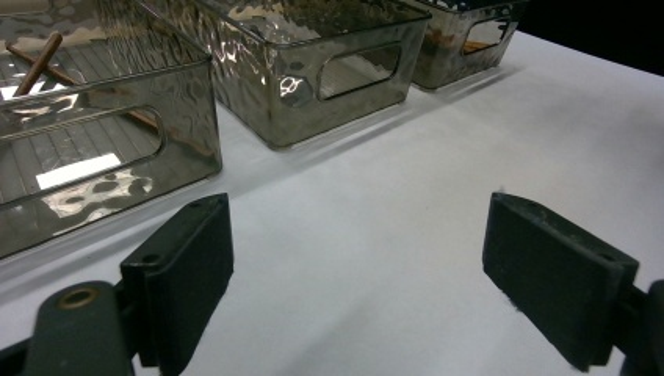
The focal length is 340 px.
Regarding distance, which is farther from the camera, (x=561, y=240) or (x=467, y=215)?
(x=467, y=215)

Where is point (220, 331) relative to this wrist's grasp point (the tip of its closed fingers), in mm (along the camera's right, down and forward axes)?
(-59, 55, 35)

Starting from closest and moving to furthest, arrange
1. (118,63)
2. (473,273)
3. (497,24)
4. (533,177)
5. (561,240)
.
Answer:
1. (561,240)
2. (473,273)
3. (533,177)
4. (118,63)
5. (497,24)

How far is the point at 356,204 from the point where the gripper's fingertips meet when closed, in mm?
102

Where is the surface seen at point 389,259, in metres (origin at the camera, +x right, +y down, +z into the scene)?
(0.031, 0.039, 0.186)

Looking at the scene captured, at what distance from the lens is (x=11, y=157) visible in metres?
0.203

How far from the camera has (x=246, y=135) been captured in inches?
10.12

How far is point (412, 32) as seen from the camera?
0.857 feet

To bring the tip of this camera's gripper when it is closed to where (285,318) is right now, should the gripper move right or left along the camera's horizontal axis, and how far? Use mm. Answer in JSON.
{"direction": "left", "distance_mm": 31}

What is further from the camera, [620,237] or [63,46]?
[63,46]

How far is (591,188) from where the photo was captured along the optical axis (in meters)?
0.253

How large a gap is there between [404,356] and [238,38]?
0.204m

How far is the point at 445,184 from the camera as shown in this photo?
239 mm

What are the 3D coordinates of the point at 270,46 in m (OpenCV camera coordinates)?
(-0.035, -0.081, 0.193)

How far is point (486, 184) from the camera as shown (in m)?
0.244

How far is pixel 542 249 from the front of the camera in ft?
0.233

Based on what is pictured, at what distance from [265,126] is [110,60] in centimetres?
20.1

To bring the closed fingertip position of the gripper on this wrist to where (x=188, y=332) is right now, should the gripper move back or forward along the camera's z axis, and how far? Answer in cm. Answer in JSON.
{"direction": "back", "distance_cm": 4.4}

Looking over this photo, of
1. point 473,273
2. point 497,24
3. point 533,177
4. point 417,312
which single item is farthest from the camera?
point 497,24

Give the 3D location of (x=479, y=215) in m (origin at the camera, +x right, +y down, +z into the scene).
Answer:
(0.096, 0.017, 0.220)

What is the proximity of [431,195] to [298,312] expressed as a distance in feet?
0.398

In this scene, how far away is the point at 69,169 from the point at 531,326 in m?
0.267

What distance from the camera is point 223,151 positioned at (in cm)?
24.1

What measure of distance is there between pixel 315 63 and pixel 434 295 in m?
0.154

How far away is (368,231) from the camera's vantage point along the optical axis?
0.656 ft

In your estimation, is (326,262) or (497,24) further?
(497,24)

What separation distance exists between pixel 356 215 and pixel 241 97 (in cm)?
12.1
